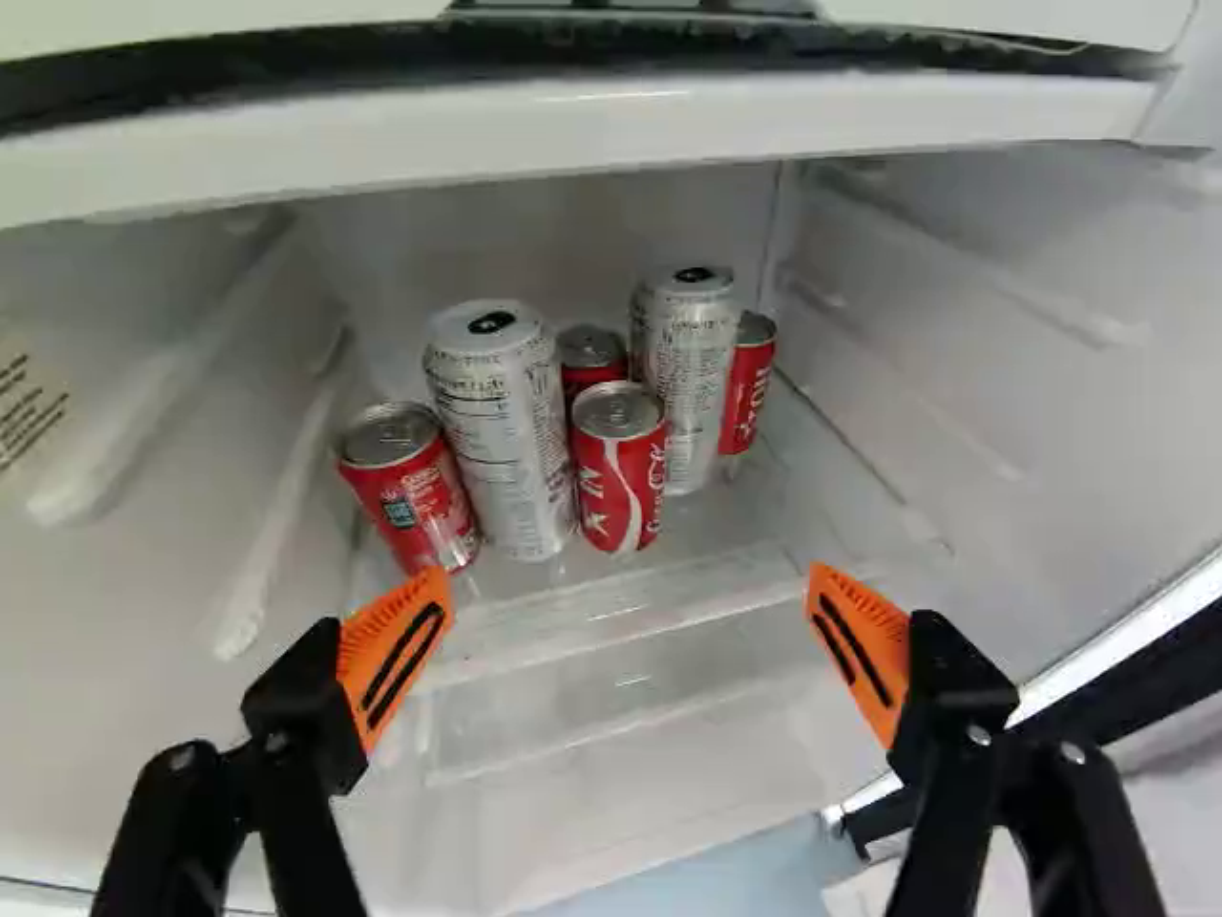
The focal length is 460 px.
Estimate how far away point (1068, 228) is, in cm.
20.4
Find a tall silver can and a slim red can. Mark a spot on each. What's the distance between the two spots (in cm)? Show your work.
Tall silver can: pixel (489, 354), depth ≈ 20.3 cm
Slim red can: pixel (757, 329), depth ≈ 32.4 cm
Difference across the image ≈ 16.2 cm
Depth difference = 32.4 − 20.3 = 12.1 cm
Straight-line distance = √(difference across the image² + depth difference²) = √(16.2² + 12.1²) = 20.2 cm
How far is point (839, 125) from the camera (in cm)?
12.3
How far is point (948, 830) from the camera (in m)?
0.09
